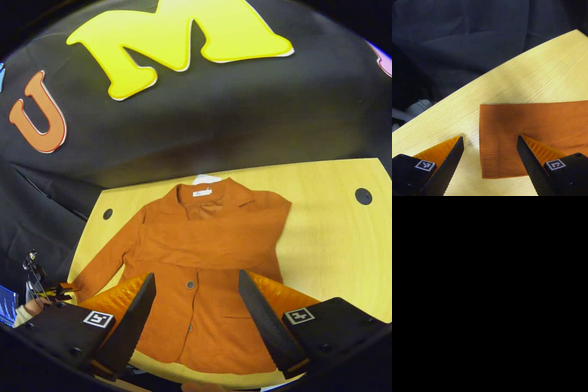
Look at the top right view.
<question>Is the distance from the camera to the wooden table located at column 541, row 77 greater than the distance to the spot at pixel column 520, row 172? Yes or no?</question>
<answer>yes</answer>
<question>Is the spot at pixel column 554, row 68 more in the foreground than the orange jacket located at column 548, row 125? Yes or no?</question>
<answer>no</answer>
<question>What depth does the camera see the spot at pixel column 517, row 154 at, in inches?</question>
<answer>5.2 inches</answer>
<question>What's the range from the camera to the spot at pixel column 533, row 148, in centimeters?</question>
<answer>11.0 centimeters</answer>
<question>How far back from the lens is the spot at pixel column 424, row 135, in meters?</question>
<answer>0.141 meters</answer>
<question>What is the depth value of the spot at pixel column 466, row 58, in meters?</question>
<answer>0.574 meters</answer>
